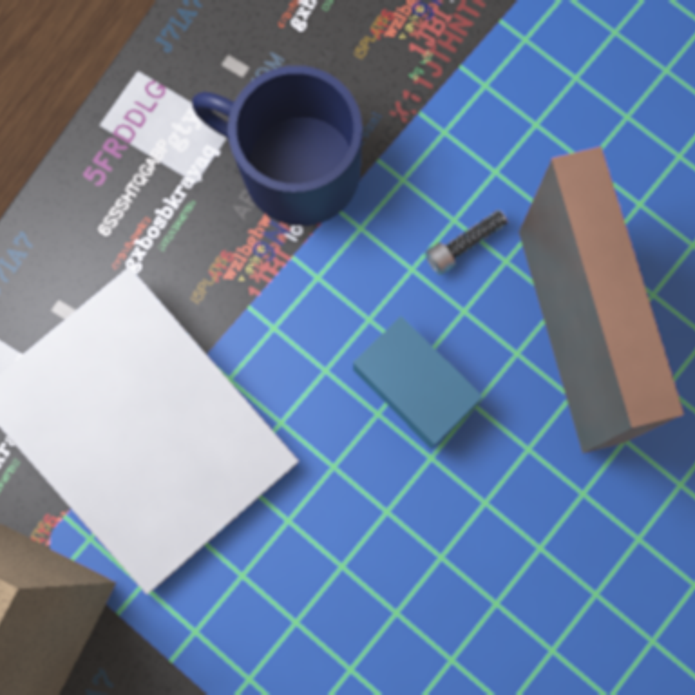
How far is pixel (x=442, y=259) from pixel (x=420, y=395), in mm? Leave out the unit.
91

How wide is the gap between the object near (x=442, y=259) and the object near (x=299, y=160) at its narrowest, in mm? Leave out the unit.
60

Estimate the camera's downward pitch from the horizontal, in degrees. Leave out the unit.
79

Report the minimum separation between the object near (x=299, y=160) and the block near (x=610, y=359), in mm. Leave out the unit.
108

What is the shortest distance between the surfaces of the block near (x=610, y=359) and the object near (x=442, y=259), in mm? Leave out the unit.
8

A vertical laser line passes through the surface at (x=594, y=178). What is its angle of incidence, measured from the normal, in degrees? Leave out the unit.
0

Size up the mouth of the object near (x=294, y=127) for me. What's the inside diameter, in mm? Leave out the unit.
70

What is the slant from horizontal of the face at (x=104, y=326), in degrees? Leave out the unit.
10

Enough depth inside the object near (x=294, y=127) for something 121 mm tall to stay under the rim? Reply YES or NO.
NO

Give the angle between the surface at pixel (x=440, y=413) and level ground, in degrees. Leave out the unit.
0

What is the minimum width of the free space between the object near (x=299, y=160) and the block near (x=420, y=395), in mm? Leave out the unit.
84

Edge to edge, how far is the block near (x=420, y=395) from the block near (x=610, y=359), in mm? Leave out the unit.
55

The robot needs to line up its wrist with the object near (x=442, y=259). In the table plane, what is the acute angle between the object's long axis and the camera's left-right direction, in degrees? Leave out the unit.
34

